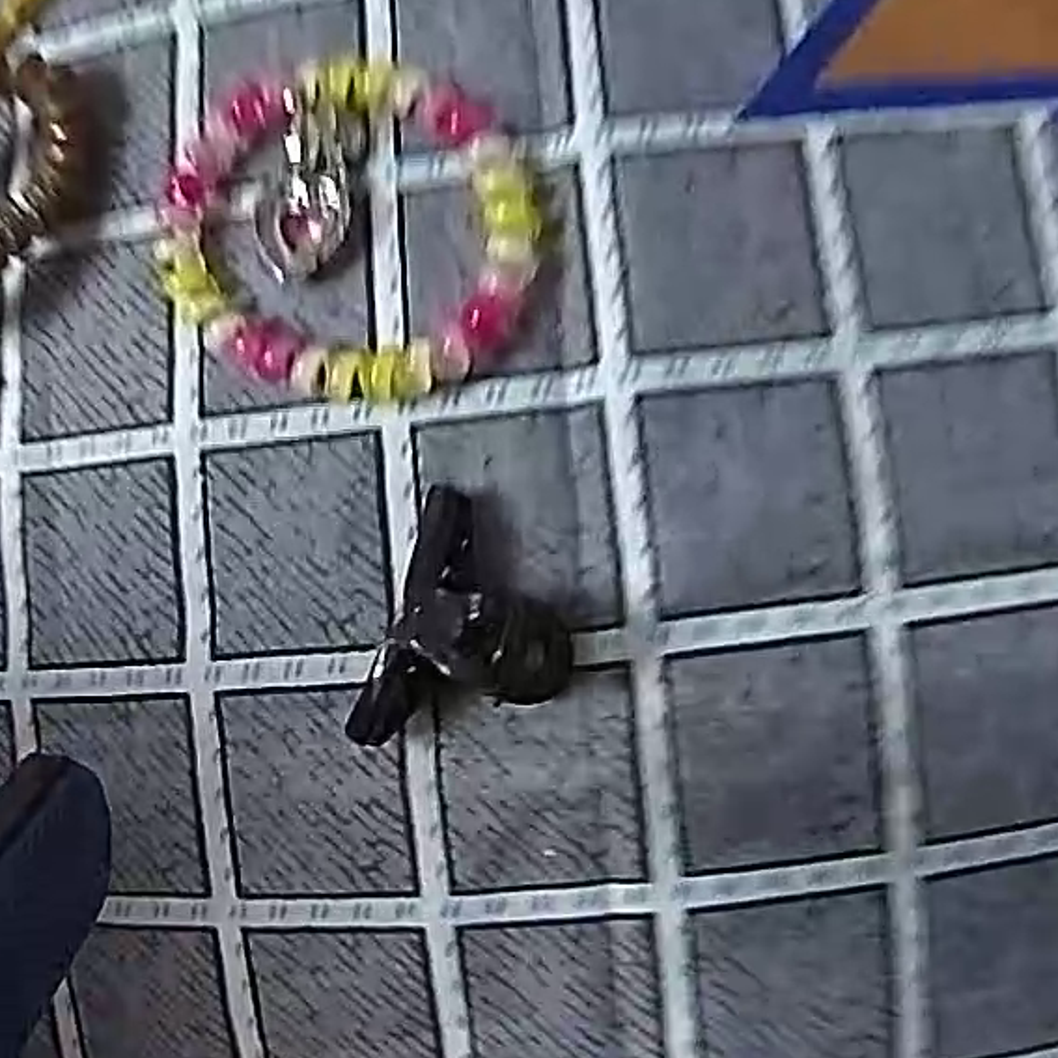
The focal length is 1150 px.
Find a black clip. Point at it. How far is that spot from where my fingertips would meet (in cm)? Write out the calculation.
Where the fingertips would meet: at (599, 758), depth ≈ 12.9 cm
Black clip: at (463, 624), depth ≈ 17.3 cm
Forward = object depth − fingertip depth = 17.3 − 12.9 = 4.4 cm
Right of the fingertips ≈ -2.0 cm
Down from the fingertips ≈ -0.9 cm
Total distance = √(forward² + right² + down²) = √(4.4² + (-2.0)² + (-0.9)²) = 4.9 cm
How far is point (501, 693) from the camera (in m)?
0.178
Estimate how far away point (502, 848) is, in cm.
18.1
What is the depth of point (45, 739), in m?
0.192
